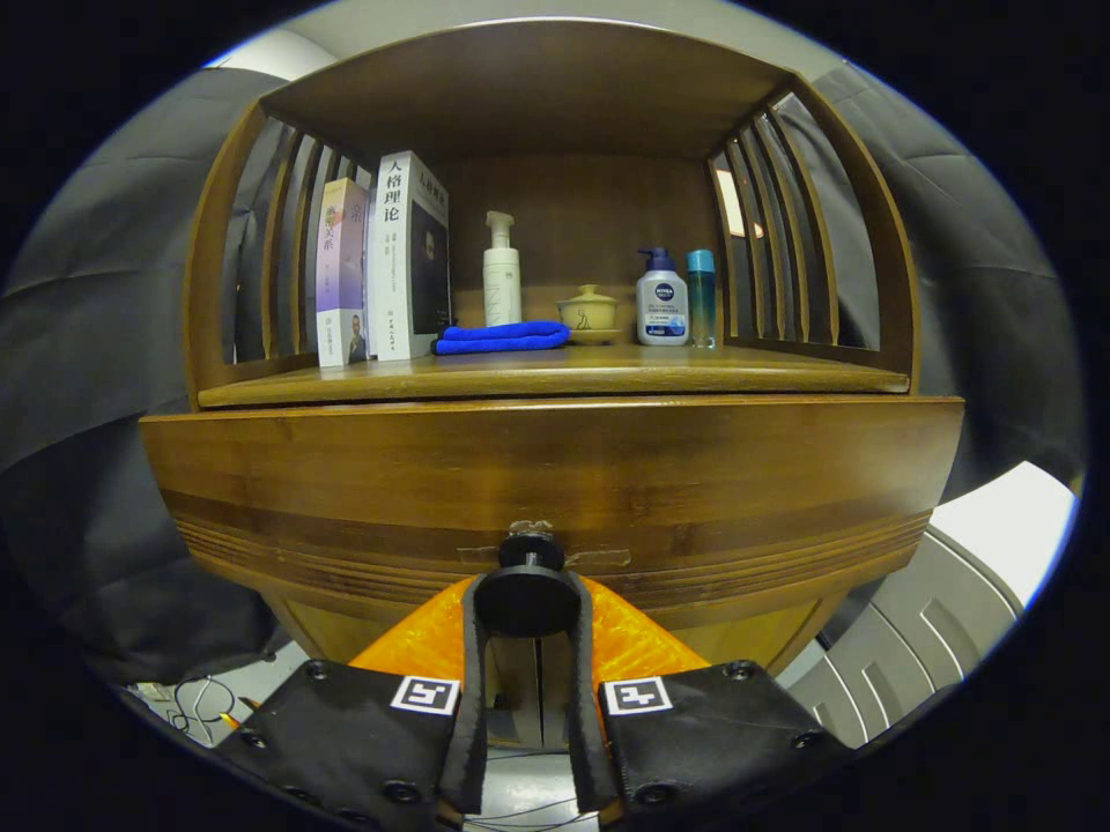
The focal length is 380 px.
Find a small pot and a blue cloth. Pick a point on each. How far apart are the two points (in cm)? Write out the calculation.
Small pot: pixel (586, 313), depth: about 41.6 cm
Blue cloth: pixel (534, 333), depth: about 37.4 cm
Offset across the image: about 7.3 cm
Depth offset = 41.6 - 37.4 = 4.2 cm
Total distance = sqrt(offset across the image^2 + depth offset^2) = sqrt(7.3^2 + 4.2^2) = 8.4 cm
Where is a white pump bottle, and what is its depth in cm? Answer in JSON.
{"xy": [498, 264], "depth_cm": 39.7}
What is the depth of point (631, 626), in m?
0.102
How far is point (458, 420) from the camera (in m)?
0.156
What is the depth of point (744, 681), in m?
0.058
